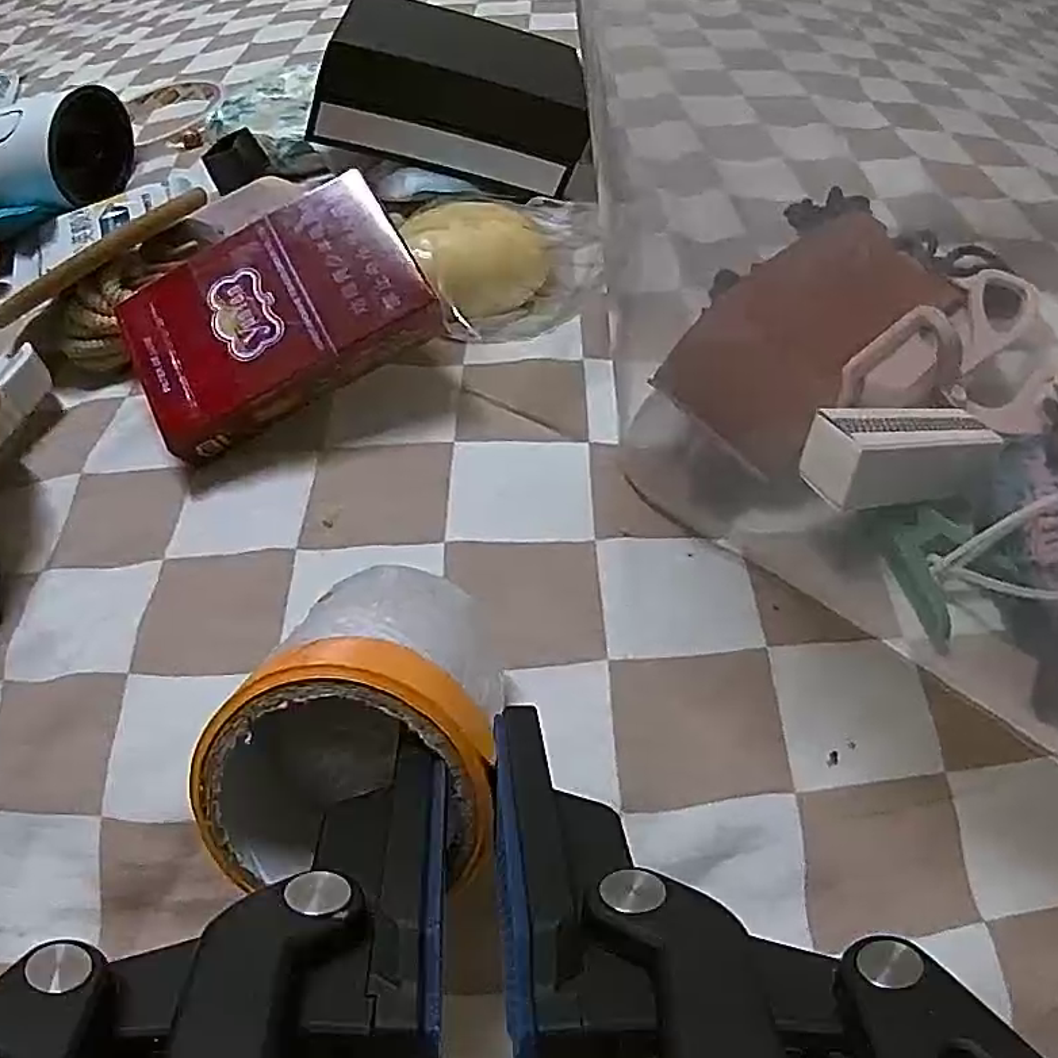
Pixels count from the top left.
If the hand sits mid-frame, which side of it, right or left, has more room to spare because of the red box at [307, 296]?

right

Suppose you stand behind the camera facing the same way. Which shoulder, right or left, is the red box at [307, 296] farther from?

right

